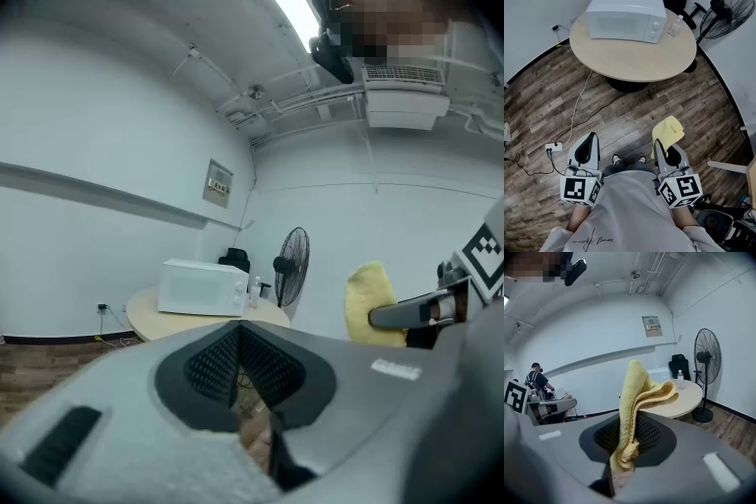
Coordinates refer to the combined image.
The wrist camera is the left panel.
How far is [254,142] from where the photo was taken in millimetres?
2211

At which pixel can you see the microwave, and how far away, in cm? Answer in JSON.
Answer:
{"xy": [204, 287], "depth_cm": 72.7}

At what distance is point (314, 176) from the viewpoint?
72.21 inches

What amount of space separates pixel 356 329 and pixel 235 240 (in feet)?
7.030

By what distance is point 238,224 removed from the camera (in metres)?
2.255

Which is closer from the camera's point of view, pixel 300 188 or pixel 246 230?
pixel 300 188

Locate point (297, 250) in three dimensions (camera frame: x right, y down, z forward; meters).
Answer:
(0.453, -0.015, 1.489)

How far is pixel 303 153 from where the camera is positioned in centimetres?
191.3

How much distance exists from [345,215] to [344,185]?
15.54 inches

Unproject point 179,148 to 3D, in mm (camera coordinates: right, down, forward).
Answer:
(-761, -1128, 1305)

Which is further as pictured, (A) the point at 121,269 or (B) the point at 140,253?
(B) the point at 140,253

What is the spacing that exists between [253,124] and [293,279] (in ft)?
7.559

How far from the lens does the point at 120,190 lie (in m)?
0.938

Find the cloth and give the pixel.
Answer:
[372,304]

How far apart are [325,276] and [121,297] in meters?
2.247

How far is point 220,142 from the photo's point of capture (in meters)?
1.736

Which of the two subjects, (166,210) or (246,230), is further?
(246,230)

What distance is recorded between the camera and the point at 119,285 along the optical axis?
3.698 ft

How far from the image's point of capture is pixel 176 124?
47.30 inches
